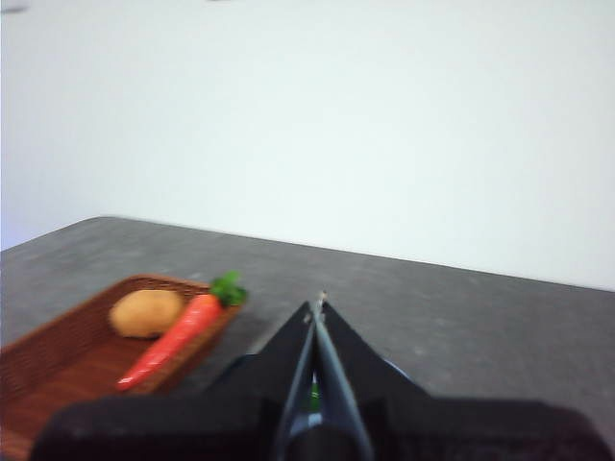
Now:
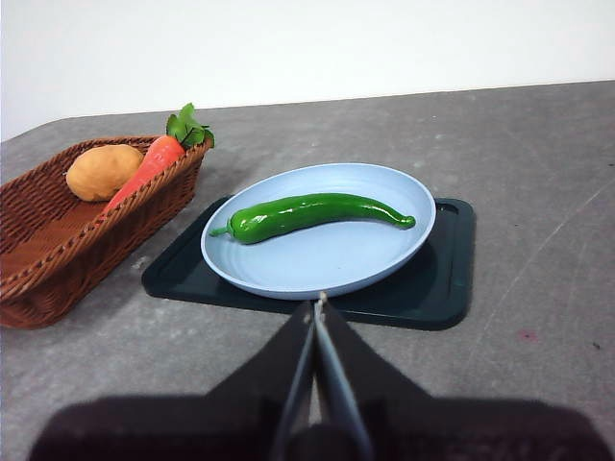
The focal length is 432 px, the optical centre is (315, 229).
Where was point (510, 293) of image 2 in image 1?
out of view
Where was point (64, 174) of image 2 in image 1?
[108, 309]
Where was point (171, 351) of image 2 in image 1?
out of view
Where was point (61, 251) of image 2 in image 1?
hidden
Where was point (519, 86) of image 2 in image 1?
[516, 277]
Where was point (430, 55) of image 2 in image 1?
[441, 234]
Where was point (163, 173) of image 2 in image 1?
[201, 335]
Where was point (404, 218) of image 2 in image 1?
hidden
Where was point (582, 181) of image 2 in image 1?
hidden
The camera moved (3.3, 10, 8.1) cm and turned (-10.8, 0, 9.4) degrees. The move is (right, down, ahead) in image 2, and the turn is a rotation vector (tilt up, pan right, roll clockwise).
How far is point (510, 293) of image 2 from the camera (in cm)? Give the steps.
Same point in image 1: out of view, so can't triangulate
Depth by eye: about 29.6 cm
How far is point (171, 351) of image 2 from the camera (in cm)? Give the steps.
Same point in image 1: out of view, so can't triangulate
Depth by eye: about 29.8 cm
